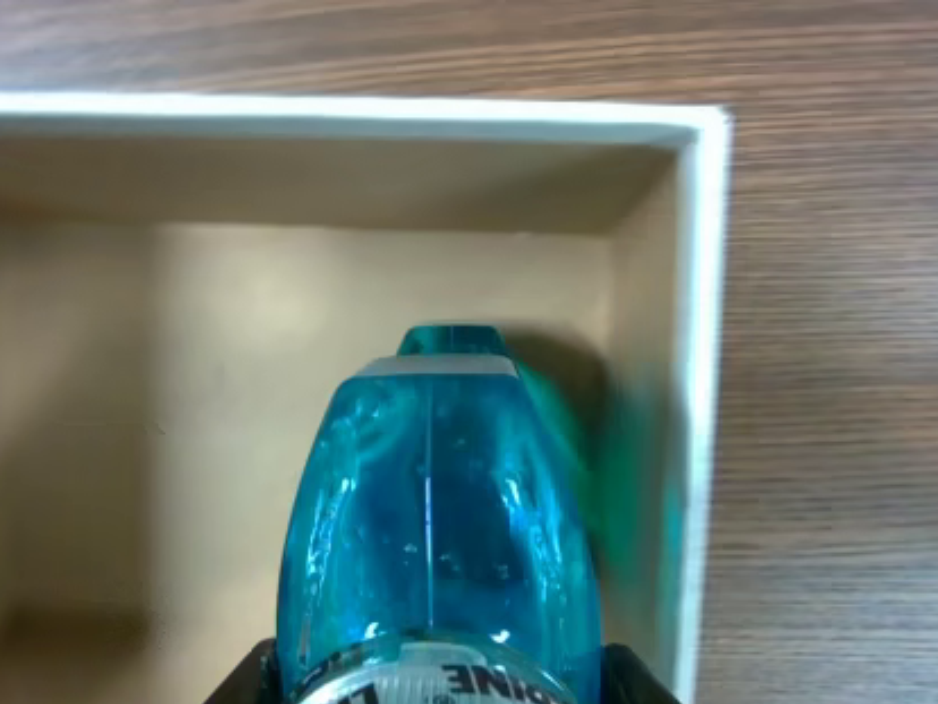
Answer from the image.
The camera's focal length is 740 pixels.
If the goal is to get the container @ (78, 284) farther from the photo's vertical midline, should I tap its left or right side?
right
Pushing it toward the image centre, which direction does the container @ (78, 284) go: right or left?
right
